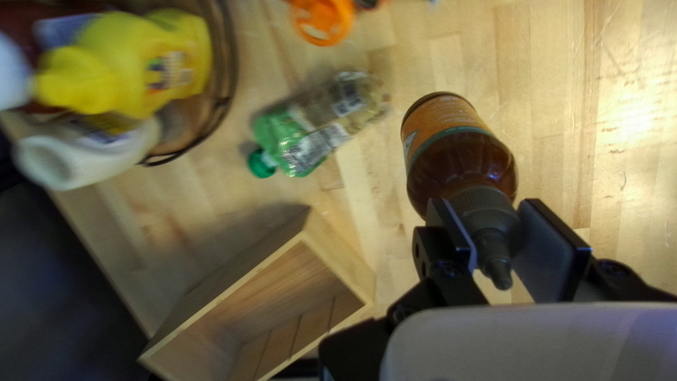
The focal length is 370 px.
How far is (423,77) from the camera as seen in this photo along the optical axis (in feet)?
1.14

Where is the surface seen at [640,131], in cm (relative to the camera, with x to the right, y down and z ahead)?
(28.5, -6.2, 34.7)

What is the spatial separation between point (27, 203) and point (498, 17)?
719 millimetres

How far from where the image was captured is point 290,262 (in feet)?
1.55

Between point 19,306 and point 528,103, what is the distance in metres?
0.75

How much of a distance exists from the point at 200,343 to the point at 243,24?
40.6 centimetres

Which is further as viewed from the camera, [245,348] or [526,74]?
[245,348]

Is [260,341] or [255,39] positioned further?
[260,341]

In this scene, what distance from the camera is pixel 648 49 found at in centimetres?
31.3

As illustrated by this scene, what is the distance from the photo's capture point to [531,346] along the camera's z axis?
0.07 meters

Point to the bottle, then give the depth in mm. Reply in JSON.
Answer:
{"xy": [458, 151], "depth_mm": 177}

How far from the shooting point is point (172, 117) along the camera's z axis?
0.38 metres

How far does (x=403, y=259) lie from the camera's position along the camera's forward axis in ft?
1.50

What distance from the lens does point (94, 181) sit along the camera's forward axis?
0.28m

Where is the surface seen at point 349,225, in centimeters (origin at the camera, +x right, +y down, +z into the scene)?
(1.5, 3.4, 44.4)

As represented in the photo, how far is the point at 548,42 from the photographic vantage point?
0.32 m

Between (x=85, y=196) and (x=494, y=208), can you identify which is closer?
(x=494, y=208)

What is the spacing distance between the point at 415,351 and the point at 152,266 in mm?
531
